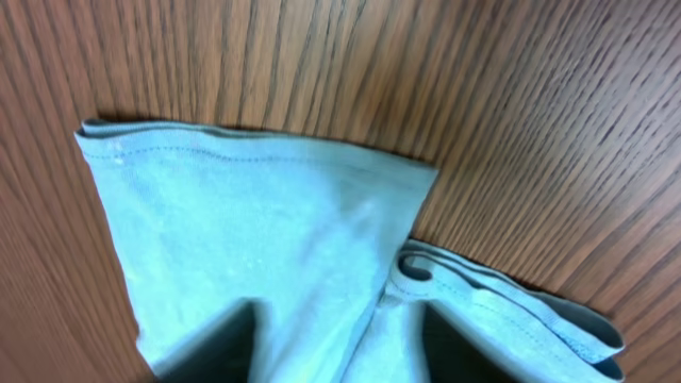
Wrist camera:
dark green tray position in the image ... not found
